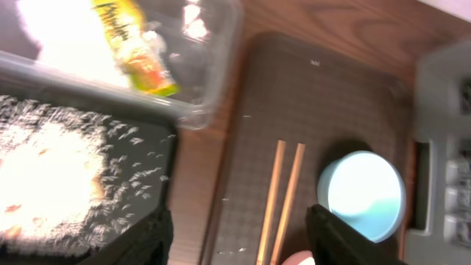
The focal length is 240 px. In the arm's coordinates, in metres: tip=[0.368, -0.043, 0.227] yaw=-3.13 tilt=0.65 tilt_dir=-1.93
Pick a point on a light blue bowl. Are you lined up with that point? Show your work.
Light blue bowl: at (360, 187)
Where the gripper would land if it went straight down: (189, 181)
Error right in the picture ≈ 0.252 m
Error up in the picture ≈ -0.009 m
Picture right, in the arm's axes = (cos(yaw), sin(yaw)) = (cos(-3.13), sin(-3.13)) = (-1.000, -0.012)
Picture up, in the arm's axes = (-sin(yaw), cos(yaw)) = (0.012, -1.000)
Move = error right * picture right + error up * picture up = 0.252 * (-1.000, -0.012) + (-0.009) * (0.012, -1.000) = (-0.252, 0.006) m
Goal = tip + move = (0.368, -0.043) + (-0.252, 0.006) = (0.116, -0.037) m
Length of the move = sqrt((-0.252)^2 + 0.006^2) = 0.252 m
Lined up (within 0.02 m)? 0.252 >= 0.02, so no
